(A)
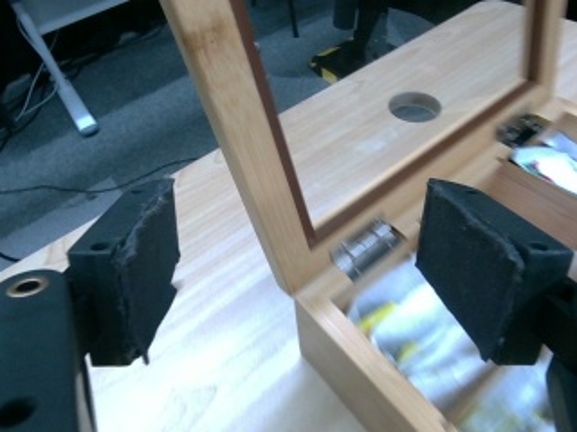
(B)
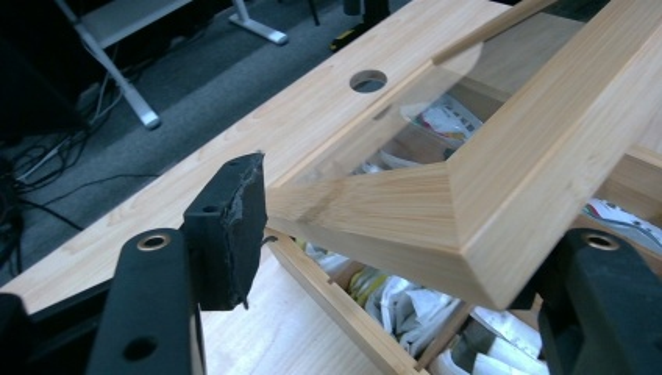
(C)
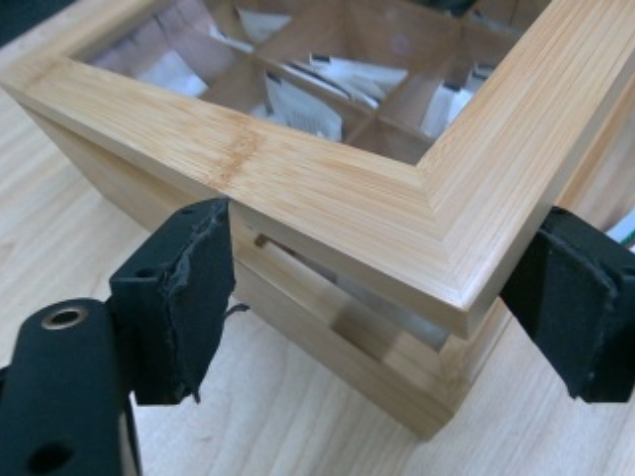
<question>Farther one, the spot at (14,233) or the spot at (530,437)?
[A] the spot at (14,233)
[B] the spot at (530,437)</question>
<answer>A</answer>
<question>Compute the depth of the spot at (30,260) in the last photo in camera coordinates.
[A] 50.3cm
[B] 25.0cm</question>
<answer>B</answer>
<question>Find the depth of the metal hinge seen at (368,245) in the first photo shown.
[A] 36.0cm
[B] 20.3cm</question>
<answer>B</answer>
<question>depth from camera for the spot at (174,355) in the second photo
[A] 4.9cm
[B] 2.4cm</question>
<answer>A</answer>
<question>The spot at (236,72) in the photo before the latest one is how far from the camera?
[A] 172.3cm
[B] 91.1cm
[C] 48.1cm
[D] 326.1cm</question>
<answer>A</answer>
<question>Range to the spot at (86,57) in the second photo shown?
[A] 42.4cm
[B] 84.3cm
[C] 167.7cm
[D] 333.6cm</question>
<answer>C</answer>
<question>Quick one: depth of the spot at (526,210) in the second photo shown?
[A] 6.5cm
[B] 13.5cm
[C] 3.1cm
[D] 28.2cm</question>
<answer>A</answer>
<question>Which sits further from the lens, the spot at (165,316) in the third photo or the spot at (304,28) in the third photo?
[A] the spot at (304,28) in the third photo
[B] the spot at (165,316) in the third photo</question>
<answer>A</answer>
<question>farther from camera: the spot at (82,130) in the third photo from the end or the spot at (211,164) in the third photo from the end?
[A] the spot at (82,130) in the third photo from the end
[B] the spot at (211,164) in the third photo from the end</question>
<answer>A</answer>
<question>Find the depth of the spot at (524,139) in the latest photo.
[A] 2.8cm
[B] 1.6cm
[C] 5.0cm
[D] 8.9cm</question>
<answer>D</answer>
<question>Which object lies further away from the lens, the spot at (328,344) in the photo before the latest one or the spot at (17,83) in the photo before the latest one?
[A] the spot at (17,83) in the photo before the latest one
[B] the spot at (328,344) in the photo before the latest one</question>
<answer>A</answer>
